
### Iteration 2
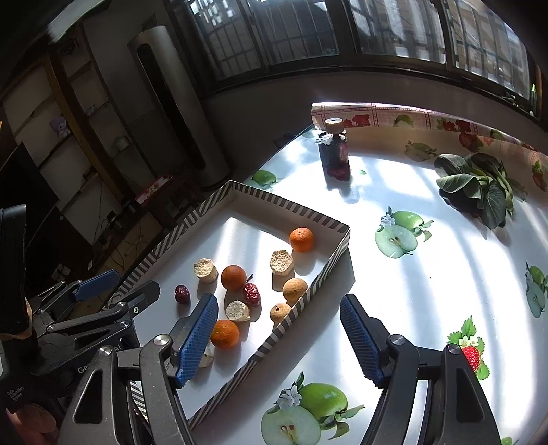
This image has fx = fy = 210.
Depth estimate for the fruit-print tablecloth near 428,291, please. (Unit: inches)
7.5 inches

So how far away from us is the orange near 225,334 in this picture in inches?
7.8 inches

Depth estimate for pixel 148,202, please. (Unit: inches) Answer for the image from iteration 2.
47.2 inches


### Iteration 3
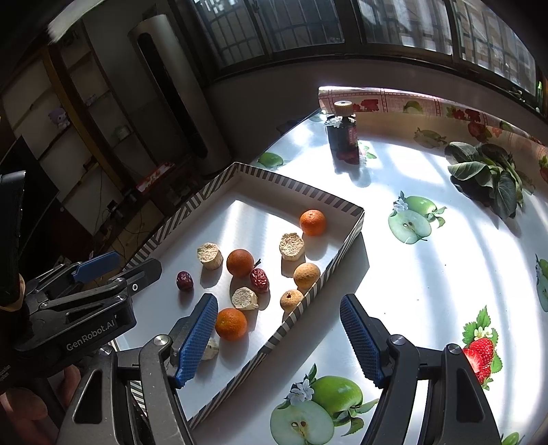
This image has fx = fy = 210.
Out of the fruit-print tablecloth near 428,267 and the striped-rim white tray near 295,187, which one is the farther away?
the striped-rim white tray

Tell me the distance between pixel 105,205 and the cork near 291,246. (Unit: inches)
75.8 inches

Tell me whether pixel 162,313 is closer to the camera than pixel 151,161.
yes

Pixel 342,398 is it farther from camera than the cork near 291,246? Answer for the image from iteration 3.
no

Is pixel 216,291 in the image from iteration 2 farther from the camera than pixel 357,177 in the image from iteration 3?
no

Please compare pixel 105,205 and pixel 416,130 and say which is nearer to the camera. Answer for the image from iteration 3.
pixel 416,130

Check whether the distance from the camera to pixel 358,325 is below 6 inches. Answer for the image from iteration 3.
yes

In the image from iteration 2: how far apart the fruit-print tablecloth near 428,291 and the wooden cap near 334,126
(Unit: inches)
11.9 inches

